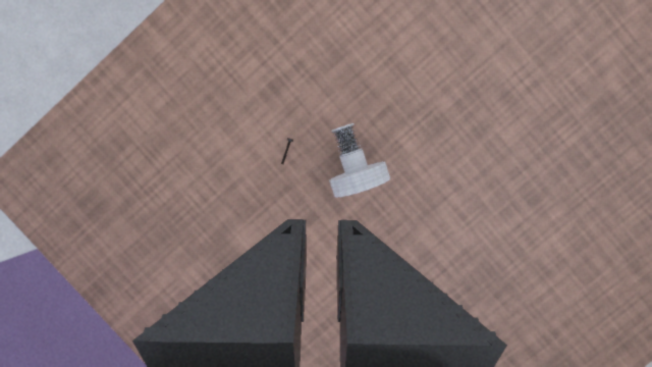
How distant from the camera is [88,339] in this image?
700mm

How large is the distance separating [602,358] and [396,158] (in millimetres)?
259

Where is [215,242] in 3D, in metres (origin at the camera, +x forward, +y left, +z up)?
(0.394, 0.099, -0.053)

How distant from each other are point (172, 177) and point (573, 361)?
39.5 centimetres

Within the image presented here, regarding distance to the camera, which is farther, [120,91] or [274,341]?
[120,91]

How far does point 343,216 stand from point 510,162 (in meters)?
0.152

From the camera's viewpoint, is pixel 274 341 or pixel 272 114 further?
pixel 272 114

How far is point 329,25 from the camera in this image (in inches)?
14.64

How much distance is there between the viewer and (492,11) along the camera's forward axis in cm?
36.7

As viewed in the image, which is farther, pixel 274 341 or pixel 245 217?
pixel 245 217

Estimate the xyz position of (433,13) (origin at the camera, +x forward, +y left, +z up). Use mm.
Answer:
(368, -90, 142)

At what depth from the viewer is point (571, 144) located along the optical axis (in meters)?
0.376

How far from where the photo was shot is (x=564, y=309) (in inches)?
15.39

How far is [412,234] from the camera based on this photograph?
0.388m

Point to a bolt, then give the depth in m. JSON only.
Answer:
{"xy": [286, 150], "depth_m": 0.380}

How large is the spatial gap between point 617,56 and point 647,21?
0.036 m

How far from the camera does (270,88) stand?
1.242ft

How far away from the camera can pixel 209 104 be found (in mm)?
382
